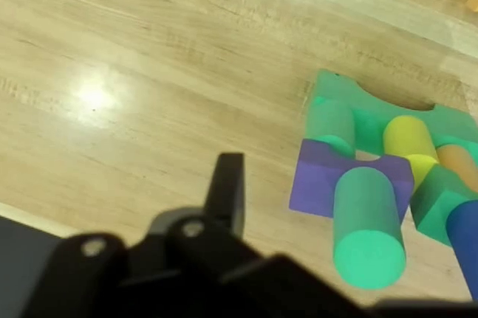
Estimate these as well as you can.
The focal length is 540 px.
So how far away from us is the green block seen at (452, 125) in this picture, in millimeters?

478 millimeters.

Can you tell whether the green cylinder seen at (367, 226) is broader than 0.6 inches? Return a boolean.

True

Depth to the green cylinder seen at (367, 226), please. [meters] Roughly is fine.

It's roughly 0.28 meters from the lens.

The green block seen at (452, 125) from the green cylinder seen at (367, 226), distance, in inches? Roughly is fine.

Just about 9 inches.

